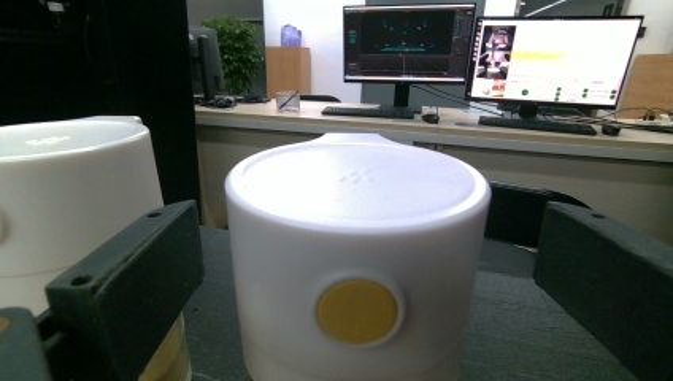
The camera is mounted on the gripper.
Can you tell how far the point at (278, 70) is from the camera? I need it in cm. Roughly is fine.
431

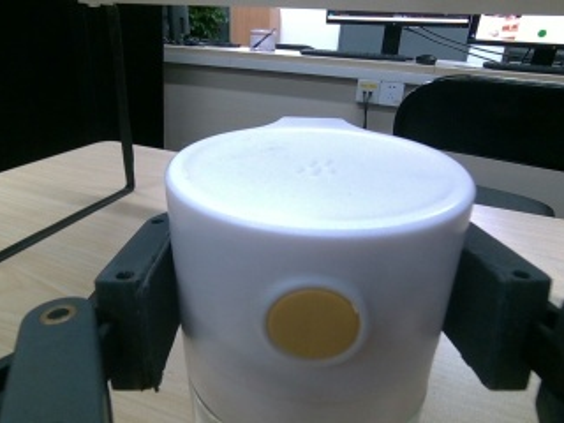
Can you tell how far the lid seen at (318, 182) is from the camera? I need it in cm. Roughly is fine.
7

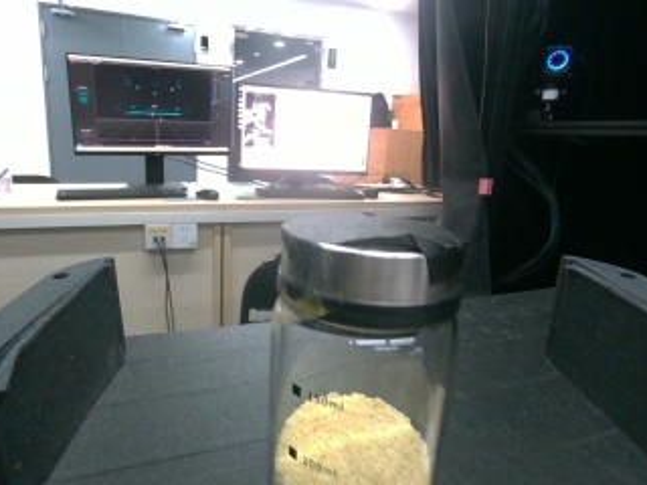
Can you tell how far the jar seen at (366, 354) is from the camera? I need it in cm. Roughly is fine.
12

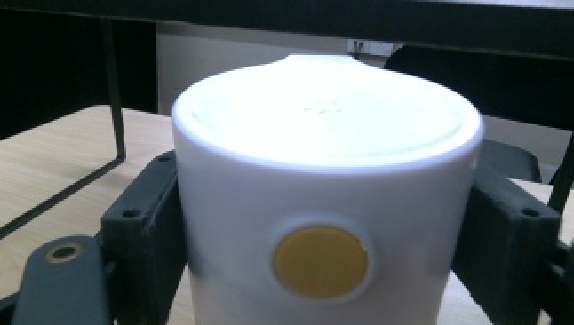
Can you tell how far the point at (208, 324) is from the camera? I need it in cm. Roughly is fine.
8

